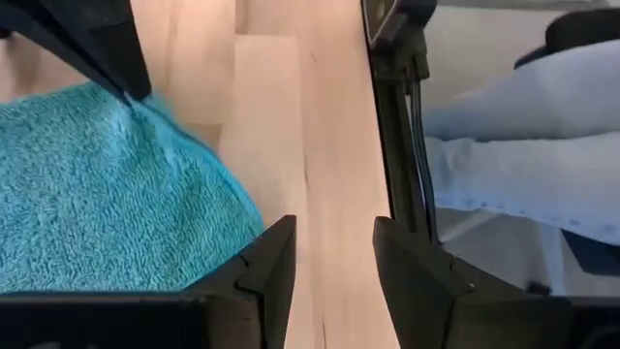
how far from the teal towel located at 130,212 are the gripper tips right now
(Unit: centimeters) Number only.
=> 12.3
